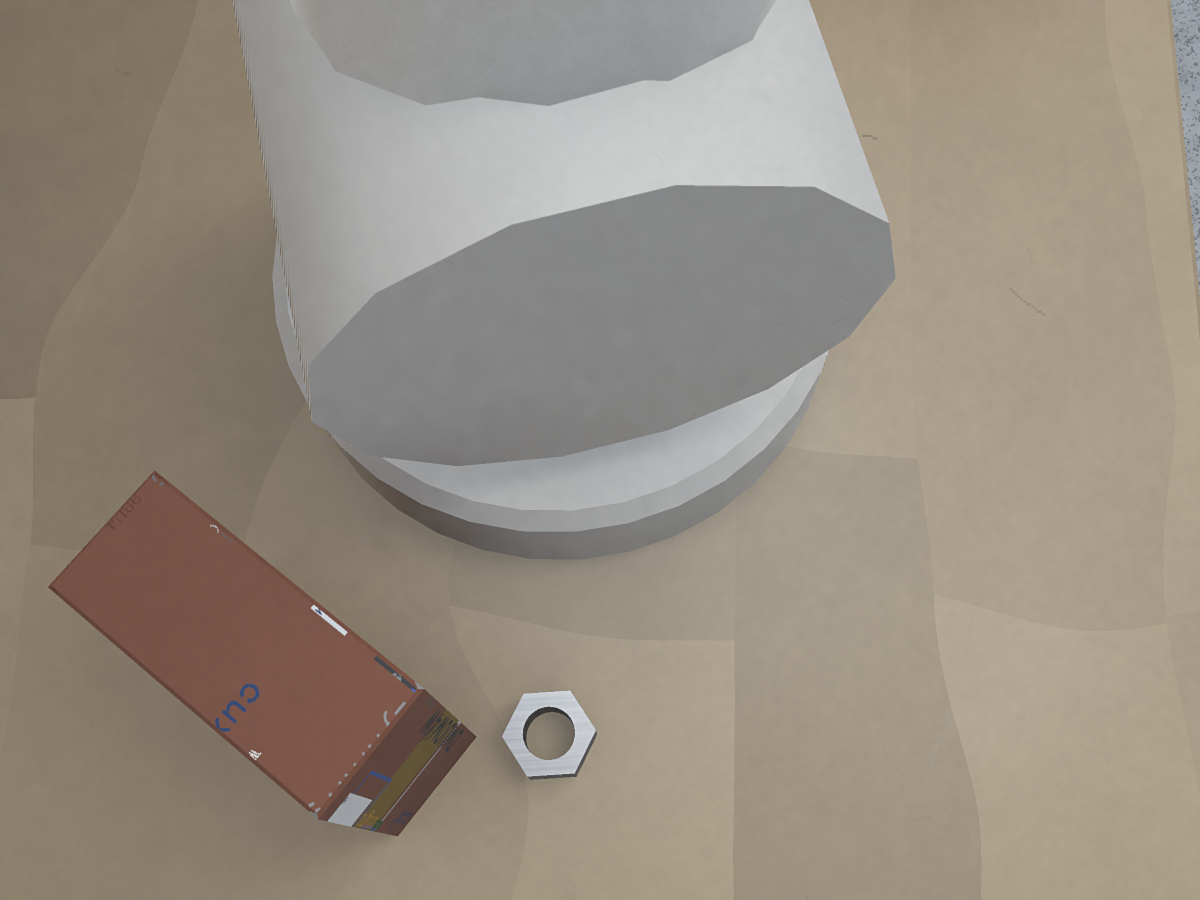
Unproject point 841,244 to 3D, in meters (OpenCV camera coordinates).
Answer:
(0.040, -0.034, 0.219)

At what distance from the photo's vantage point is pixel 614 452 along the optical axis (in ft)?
0.997

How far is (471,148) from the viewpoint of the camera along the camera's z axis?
0.627ft

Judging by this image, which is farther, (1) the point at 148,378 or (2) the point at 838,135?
(1) the point at 148,378

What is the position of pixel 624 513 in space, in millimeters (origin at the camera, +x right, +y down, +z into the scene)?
(6, 15, 301)

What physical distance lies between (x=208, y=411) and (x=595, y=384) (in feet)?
0.465

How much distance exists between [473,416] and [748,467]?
0.282 ft

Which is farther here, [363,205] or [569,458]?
[569,458]

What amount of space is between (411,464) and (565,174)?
130mm

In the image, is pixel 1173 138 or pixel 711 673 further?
pixel 1173 138

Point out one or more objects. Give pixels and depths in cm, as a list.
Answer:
- box (263,662): 24.3 cm

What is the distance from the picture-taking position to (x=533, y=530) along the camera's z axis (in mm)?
303

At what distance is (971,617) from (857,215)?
14.8 centimetres

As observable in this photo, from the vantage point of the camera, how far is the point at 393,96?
0.656 ft

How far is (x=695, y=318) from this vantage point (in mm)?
233

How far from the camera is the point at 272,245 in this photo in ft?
1.191

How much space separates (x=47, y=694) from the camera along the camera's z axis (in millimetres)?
325

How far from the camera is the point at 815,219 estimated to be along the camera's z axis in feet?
0.681
